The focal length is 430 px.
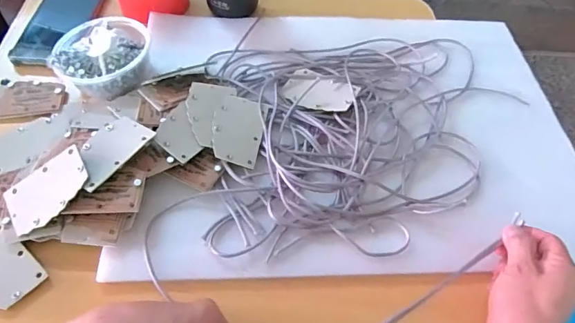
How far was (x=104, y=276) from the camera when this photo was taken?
1.280 ft

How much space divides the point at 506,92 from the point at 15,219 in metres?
0.572

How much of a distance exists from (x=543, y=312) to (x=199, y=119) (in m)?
0.361

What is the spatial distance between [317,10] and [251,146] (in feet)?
0.928

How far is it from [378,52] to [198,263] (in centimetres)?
35.9

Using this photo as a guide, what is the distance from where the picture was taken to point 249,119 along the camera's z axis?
48.0 cm

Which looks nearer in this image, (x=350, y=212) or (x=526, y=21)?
(x=350, y=212)

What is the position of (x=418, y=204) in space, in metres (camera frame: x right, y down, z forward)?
(0.134, 0.044, 0.441)

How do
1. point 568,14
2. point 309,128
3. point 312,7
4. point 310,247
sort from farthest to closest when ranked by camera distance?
point 568,14, point 312,7, point 309,128, point 310,247

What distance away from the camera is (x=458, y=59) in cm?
57.5

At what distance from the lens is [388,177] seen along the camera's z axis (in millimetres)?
463

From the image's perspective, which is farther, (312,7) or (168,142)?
(312,7)

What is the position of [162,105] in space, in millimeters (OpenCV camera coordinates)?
(-140, -62, 481)

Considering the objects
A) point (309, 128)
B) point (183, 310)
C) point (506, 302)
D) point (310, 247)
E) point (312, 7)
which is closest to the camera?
point (183, 310)

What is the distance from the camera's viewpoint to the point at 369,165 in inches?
18.44

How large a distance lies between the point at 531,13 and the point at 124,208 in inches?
81.49

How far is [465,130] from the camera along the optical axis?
0.513 metres

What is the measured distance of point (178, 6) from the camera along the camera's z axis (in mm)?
616

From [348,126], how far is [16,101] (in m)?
0.390

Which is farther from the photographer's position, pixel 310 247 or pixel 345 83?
pixel 345 83

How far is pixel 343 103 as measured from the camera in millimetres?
508

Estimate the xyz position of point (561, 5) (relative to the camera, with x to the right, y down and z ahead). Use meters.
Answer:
(1.234, -0.705, 1.944)

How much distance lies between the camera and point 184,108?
47.2 centimetres
